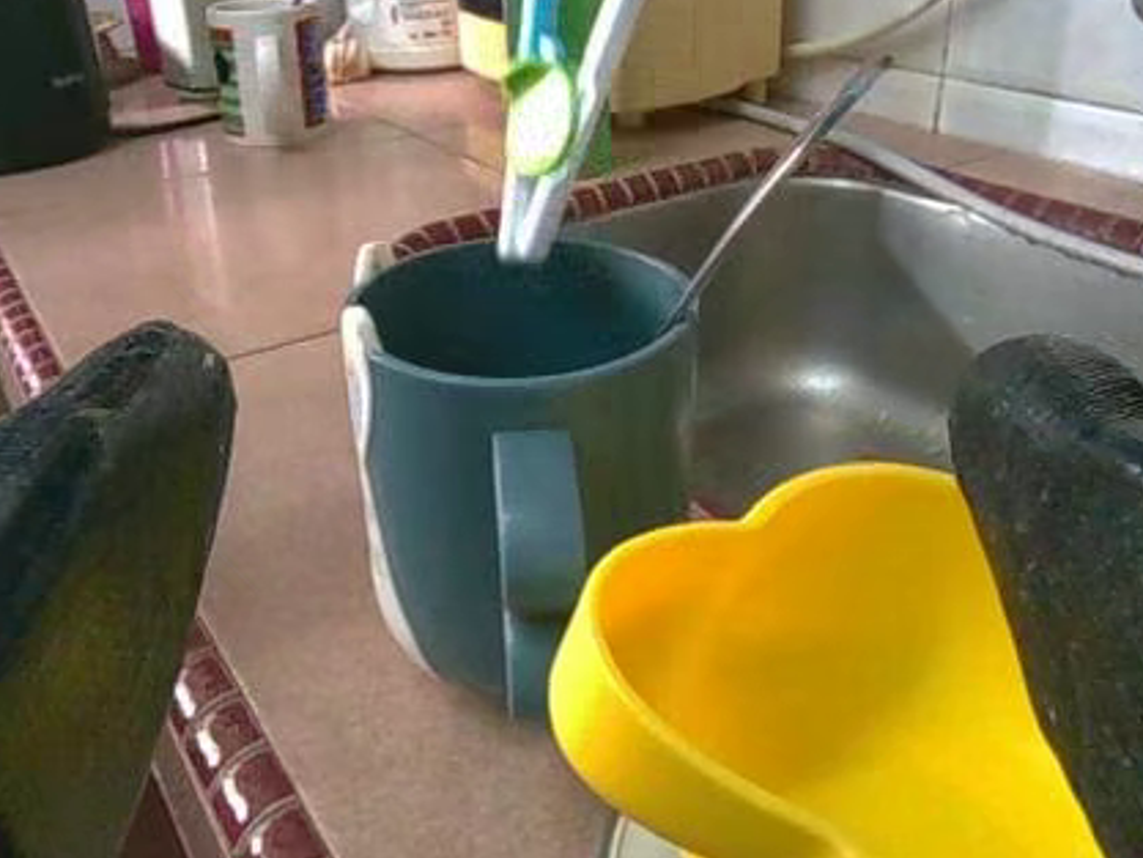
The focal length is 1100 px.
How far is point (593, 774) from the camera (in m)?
0.144
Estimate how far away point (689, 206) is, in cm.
66.9
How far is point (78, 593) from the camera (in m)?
0.066
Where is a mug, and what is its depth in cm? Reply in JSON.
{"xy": [519, 398], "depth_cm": 21.8}
